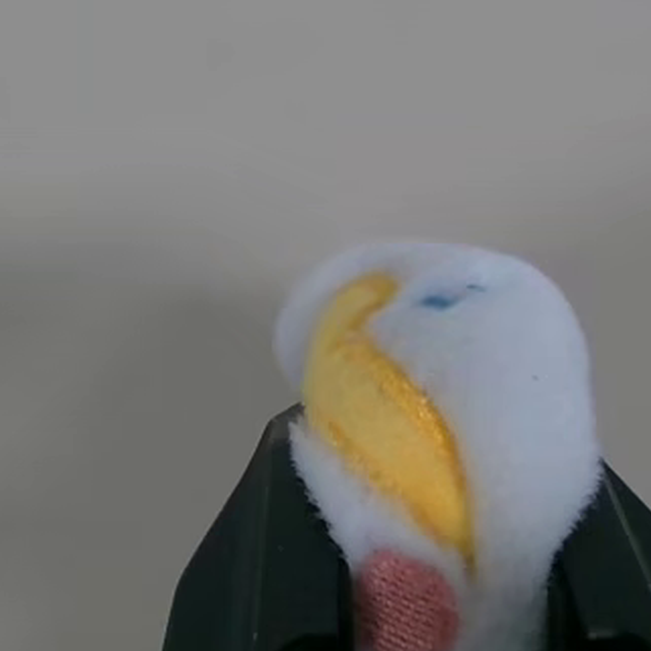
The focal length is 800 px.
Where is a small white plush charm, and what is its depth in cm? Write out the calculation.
Location: (432, 359)
Edges: (341, 548), (583, 509)
Size in pixels = sqrt((583 - 341)**2 + (548 - 509)**2) = 245 px
True size ~ 2.1 cm
Distance = focal length * true size / size in pixels = 800 * 2.1 / 245 = 6.9 cm
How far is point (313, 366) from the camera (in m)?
0.073
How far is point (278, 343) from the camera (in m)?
0.123
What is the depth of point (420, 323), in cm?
7.0
